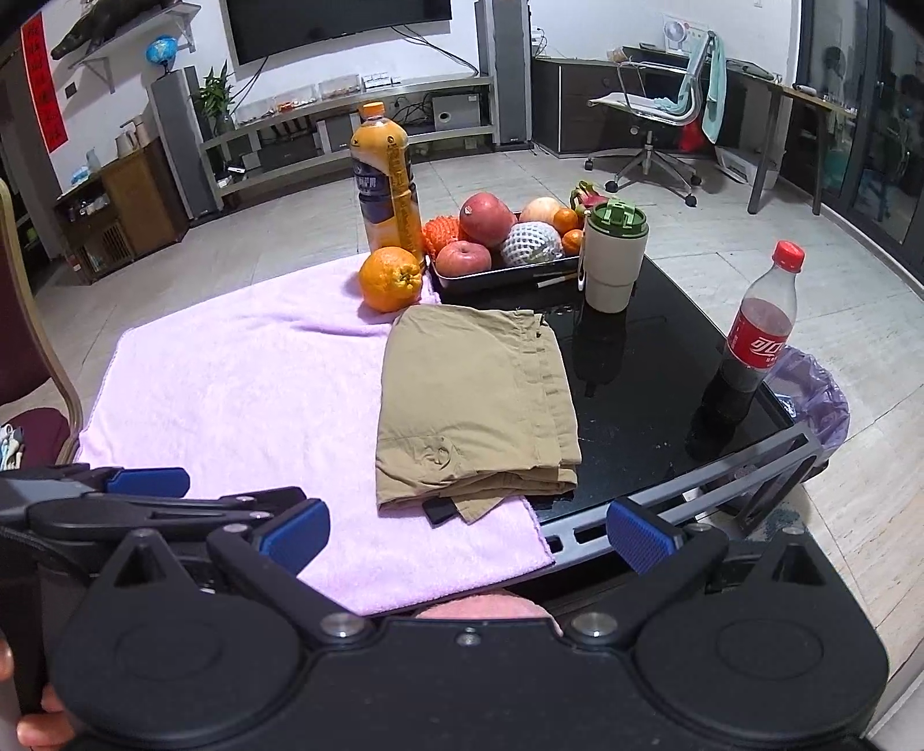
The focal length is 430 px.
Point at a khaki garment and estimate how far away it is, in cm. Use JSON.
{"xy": [476, 418], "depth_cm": 43.6}
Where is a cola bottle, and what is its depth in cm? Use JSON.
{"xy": [765, 319], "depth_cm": 33.0}
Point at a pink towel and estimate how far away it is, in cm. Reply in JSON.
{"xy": [254, 387], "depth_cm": 54.2}
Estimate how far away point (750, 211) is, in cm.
164.9
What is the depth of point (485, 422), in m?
0.43
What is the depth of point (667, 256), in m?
1.39
